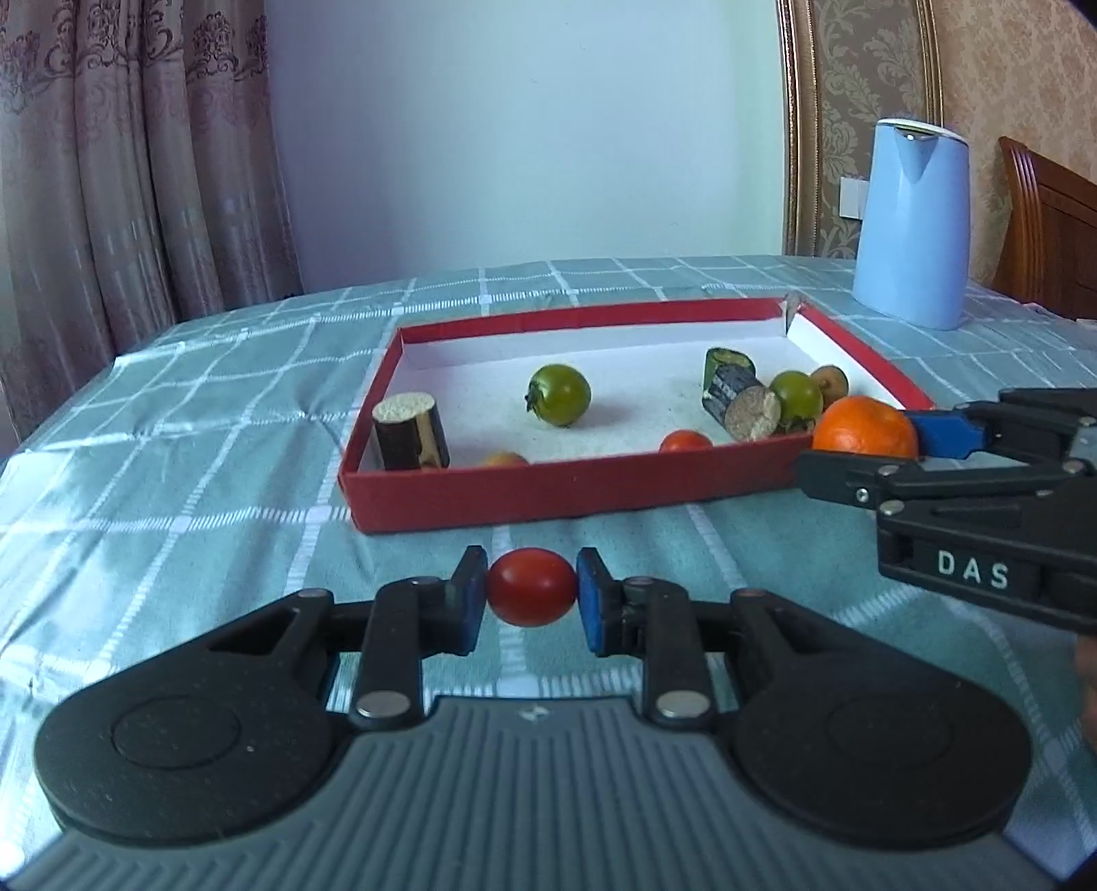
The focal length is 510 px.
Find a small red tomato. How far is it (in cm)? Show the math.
Location: (530, 586)
Endpoints: (532, 547), (532, 626)
Span in the image = 626 - 547 = 79 px
Physical span ≈ 2.3 cm
Depth = focal length · physical span / span in the image = 510 · 2.3 / 79 = 14.8 cm
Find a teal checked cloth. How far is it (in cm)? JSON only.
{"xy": [206, 423], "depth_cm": 33.0}
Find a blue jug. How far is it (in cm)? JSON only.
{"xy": [914, 223], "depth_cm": 40.7}
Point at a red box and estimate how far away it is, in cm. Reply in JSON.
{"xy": [548, 486], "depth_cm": 21.6}
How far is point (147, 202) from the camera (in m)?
0.714
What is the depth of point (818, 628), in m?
0.075
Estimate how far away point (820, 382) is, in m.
0.282
